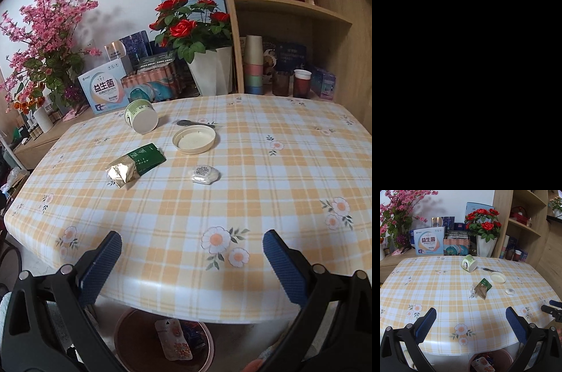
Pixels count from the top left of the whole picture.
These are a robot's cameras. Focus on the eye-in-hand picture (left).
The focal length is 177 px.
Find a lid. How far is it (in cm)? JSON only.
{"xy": [194, 139], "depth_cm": 37.7}
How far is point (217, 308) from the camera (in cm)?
16.9
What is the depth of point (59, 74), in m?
0.681
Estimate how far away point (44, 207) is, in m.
0.327
